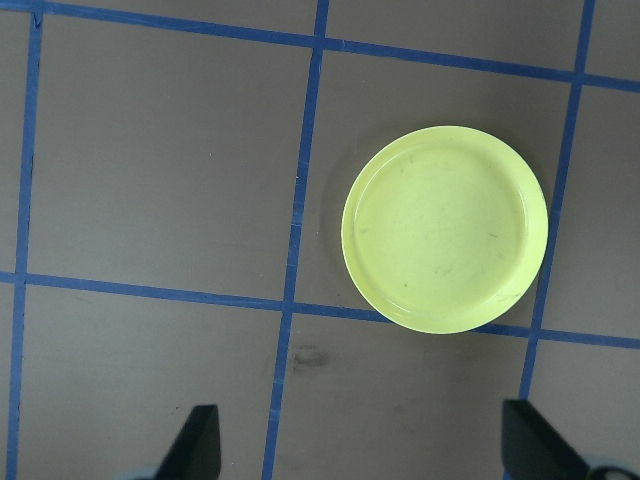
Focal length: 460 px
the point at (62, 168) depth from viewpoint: 41 cm
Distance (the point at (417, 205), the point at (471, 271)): 8 cm
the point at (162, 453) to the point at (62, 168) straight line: 28 cm
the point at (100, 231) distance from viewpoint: 42 cm
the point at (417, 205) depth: 42 cm
